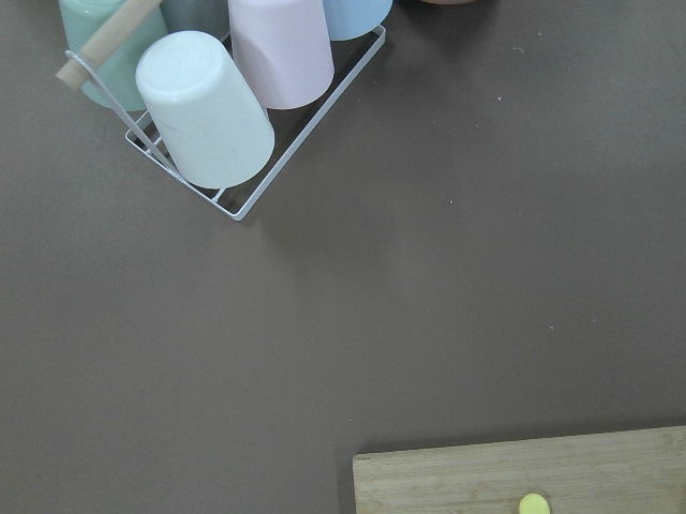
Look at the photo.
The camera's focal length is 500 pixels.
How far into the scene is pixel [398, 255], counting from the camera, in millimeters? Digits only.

431

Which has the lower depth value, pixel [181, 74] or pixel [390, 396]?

pixel [181, 74]

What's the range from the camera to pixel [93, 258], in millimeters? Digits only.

440

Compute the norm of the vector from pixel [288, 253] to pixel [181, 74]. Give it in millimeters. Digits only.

182

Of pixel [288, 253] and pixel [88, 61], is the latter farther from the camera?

No.

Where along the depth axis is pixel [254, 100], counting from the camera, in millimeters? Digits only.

337

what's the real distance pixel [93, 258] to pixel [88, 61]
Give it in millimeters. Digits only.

206

